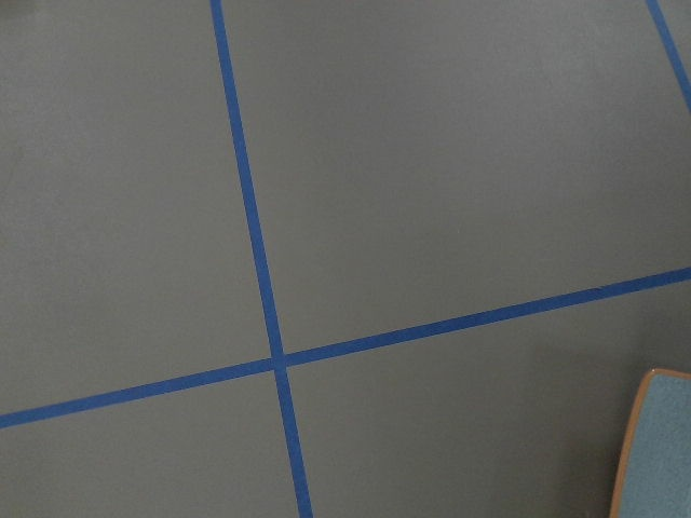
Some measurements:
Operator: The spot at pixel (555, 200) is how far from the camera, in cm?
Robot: Depth: 42.9 centimeters.
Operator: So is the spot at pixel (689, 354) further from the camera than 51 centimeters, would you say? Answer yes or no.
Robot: No
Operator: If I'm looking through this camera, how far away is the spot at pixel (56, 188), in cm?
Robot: Around 43.7 centimeters.
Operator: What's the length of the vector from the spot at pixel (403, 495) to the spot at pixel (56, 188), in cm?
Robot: Estimated: 38.8 centimeters.
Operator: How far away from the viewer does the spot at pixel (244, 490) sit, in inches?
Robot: 15.2 inches or so.
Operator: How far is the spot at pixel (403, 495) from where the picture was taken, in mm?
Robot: 385 millimeters.
